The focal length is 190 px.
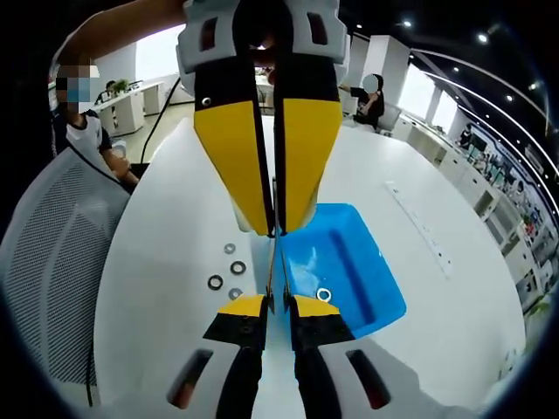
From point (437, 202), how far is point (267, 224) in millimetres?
612

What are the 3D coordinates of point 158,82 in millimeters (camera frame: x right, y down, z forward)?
(-2707, -2877, 2596)

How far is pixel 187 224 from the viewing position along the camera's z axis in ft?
0.803

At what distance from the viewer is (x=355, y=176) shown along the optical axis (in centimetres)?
41.5

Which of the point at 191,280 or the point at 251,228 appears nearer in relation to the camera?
the point at 251,228

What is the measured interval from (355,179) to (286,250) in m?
0.269

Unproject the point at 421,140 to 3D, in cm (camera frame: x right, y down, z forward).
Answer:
(223.4, -115.6, 216.2)

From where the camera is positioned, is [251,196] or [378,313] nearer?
[251,196]

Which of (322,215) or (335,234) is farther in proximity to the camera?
(335,234)

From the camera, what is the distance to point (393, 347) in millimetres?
152

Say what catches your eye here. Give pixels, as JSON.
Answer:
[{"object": "thin tweezers", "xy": [272, 262]}]

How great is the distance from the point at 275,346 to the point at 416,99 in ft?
17.249

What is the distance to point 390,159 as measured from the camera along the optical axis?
1.873 feet

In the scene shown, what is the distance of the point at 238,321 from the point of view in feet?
0.238

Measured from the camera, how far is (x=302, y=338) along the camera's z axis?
0.208 ft

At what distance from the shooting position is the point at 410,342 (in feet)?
0.505

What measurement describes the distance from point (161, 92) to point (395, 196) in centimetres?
432.8

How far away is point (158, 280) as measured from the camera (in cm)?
17.7
